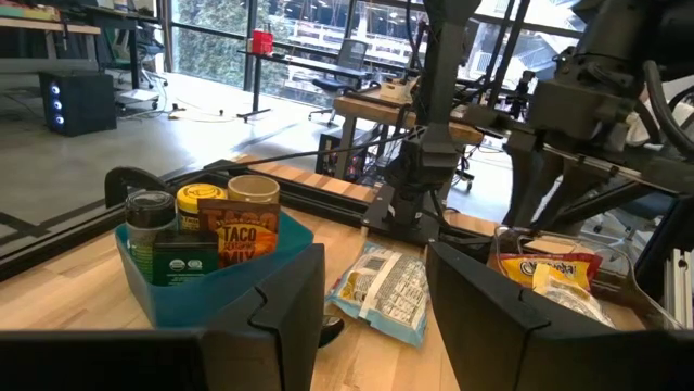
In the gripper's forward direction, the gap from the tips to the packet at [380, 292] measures 23.4 cm.
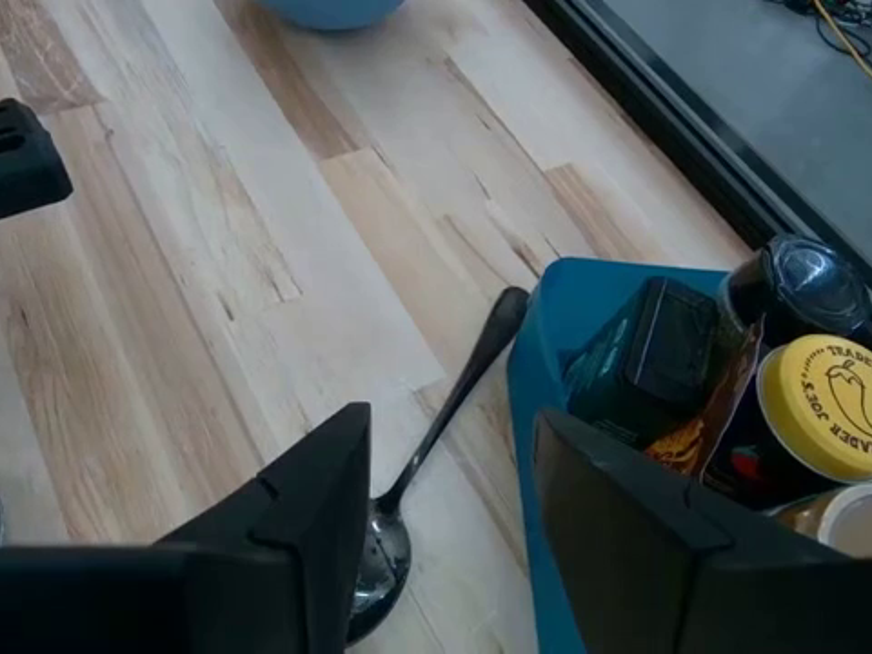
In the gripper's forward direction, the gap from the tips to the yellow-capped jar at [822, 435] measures 6.5 cm.
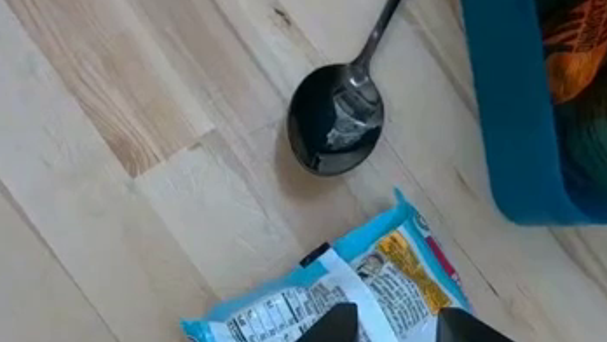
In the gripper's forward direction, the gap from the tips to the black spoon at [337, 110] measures 15.5 cm.
